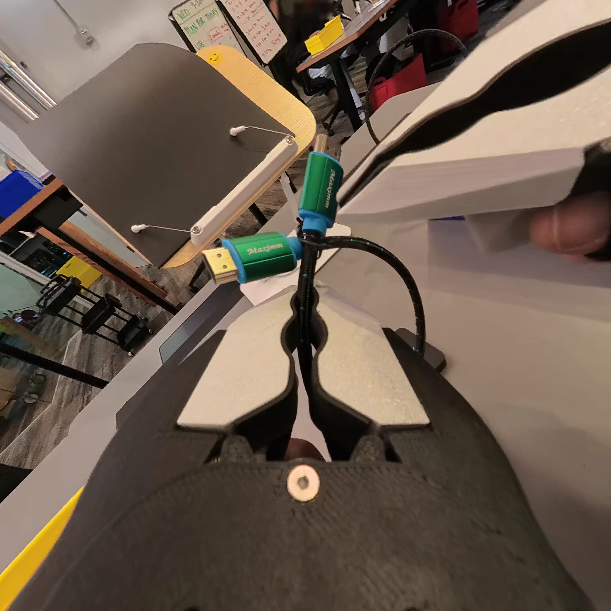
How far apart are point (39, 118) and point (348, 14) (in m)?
2.93

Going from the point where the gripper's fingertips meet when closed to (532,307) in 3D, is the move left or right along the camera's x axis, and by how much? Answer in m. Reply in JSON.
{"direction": "right", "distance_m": 0.218}

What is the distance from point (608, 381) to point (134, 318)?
2.82m

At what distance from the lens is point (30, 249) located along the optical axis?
4.79 metres

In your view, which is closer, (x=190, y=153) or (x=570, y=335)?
(x=570, y=335)

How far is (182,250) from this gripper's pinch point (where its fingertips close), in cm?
28.6

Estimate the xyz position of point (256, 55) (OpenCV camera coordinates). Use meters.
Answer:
(-0.256, -1.299, 1.332)

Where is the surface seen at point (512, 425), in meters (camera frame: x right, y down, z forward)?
(0.165, 0.096, 0.204)

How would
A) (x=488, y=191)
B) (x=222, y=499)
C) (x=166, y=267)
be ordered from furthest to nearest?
(x=166, y=267)
(x=488, y=191)
(x=222, y=499)

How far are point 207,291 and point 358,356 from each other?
24.05 inches

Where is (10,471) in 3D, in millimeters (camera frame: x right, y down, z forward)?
(-834, 469, 726)

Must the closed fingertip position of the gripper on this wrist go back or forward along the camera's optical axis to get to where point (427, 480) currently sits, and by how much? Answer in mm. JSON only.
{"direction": "back", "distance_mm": 93}

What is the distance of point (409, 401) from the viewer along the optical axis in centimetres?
6.8

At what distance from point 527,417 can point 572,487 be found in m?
0.04

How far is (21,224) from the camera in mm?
1220

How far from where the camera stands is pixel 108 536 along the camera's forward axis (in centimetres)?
4.3

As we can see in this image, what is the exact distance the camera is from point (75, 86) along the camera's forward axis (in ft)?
10.08

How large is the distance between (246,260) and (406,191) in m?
0.06

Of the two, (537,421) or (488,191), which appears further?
(537,421)

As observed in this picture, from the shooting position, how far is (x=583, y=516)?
16.3 centimetres

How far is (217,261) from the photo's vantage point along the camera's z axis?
9.5 cm

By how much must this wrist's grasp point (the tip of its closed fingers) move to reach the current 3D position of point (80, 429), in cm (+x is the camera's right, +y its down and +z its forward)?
(-49.5, 28.3, 42.2)

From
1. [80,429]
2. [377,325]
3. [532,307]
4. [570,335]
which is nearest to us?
[377,325]

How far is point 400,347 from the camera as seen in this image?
8.6 centimetres

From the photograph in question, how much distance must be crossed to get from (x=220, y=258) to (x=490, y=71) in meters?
0.10

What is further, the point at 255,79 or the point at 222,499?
the point at 255,79

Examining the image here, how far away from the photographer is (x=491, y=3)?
9.088 ft
